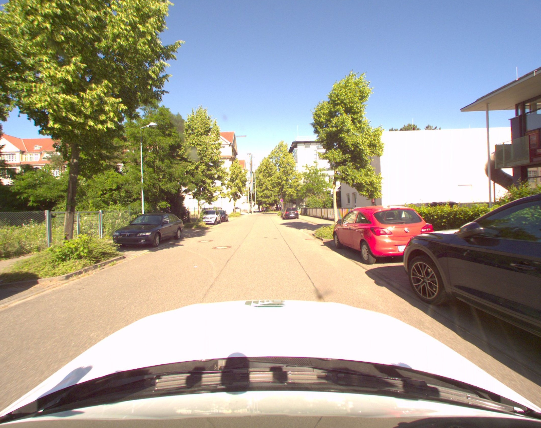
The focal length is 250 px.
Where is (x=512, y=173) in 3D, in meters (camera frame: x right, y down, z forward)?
(13.96, -2.34, 14.71)

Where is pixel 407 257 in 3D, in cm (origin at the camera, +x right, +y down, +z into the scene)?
(236, 73, 439)

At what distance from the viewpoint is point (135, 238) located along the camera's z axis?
9.39m

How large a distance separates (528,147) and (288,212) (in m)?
20.7

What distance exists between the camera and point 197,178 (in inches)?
763

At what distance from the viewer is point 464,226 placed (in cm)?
306

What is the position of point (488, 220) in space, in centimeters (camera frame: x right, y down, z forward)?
(263, 7, 309)

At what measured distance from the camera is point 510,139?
533 inches

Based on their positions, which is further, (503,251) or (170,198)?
(170,198)

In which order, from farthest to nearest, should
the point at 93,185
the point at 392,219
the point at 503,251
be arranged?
1. the point at 93,185
2. the point at 392,219
3. the point at 503,251

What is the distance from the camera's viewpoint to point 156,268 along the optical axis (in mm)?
6573

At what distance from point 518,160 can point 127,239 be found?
19416 millimetres

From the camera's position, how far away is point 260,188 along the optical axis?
2666 inches

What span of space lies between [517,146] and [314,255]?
1369 centimetres

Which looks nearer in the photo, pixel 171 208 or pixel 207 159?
pixel 207 159

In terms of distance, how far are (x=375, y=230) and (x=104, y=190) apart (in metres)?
19.3

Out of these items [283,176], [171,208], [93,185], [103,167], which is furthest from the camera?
[283,176]

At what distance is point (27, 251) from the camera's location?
8632 mm

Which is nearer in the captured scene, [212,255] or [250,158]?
[212,255]

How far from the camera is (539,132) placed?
39.9 ft

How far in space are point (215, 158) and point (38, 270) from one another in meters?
16.7

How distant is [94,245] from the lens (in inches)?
288

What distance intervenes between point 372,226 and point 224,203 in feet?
215
